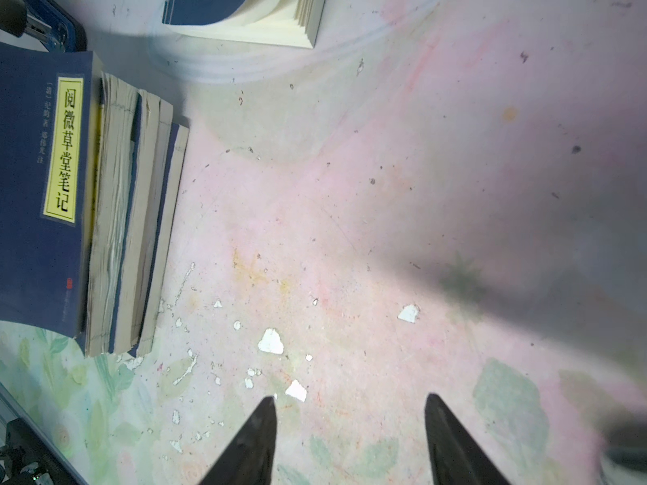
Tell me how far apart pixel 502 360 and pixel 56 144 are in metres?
0.290

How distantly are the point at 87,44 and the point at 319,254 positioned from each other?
0.311 meters

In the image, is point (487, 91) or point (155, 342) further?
point (155, 342)

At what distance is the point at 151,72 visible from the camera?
24.1 cm

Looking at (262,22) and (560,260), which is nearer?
(560,260)

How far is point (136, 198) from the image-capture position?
0.202m

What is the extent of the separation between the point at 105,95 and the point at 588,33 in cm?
25.8

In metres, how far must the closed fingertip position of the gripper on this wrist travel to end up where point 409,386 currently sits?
0.075

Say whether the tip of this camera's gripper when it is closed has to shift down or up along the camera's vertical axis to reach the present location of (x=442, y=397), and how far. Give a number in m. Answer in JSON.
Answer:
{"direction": "down", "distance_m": 0.027}

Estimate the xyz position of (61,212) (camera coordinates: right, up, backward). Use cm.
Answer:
(-17.1, 1.8, -18.9)

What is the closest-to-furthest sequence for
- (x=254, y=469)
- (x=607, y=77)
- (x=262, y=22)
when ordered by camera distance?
(x=254, y=469)
(x=607, y=77)
(x=262, y=22)

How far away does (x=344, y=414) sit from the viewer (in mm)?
171

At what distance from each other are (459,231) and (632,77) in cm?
9.0

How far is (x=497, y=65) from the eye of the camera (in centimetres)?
13.0

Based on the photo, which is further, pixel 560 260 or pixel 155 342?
pixel 155 342

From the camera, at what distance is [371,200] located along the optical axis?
0.160 meters

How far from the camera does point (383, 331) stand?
15.8 centimetres

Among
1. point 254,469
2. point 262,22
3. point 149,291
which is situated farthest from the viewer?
point 149,291

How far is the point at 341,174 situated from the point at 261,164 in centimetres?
6.2

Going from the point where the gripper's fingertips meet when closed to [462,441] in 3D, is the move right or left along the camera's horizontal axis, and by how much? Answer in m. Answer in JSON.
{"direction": "right", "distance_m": 0.025}

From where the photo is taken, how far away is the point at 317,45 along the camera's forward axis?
0.173 meters

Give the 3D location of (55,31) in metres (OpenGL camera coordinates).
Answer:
(-0.244, 0.180, -0.267)

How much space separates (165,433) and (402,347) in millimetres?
230

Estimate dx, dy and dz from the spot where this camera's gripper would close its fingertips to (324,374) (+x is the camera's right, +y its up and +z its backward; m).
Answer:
(-0.009, -0.028, -0.083)

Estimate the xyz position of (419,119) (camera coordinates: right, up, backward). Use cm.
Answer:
(5.3, 6.3, -14.7)

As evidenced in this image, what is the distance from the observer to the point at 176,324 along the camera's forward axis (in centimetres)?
23.6

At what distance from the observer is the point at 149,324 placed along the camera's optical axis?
9.44 inches
